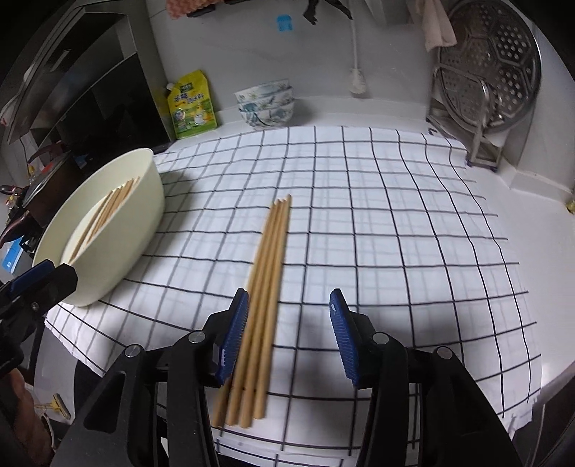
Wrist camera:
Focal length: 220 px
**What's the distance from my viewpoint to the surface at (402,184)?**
Its depth is about 260 mm.

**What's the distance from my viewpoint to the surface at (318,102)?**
Its depth is about 444 mm.

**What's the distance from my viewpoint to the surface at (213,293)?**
Its depth is about 198 mm.

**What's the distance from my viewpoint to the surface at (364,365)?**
Its depth is about 66 mm.

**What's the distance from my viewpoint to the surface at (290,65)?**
Its depth is about 384 mm.

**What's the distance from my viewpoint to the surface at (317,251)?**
Its depth is about 215 mm.

